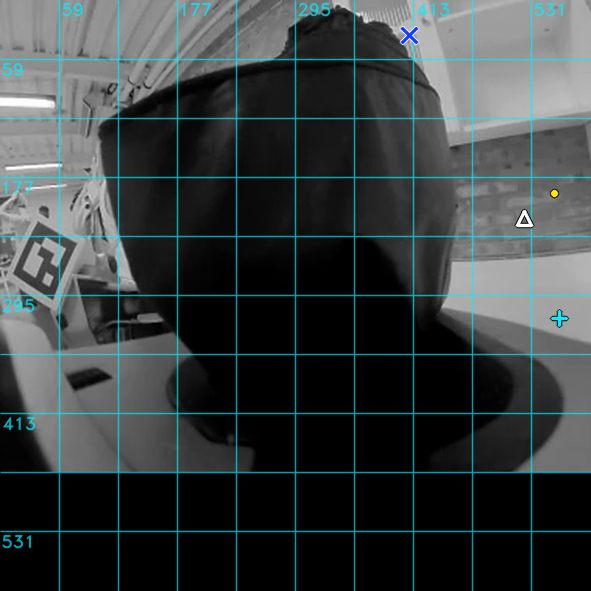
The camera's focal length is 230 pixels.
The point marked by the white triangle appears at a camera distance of 22.4 inches.
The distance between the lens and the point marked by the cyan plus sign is 13.5 inches.
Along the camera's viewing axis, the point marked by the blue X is 17.1 inches out.
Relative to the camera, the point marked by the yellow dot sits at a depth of 18.8 inches.
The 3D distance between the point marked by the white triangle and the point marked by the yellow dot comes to 5.4 inches.
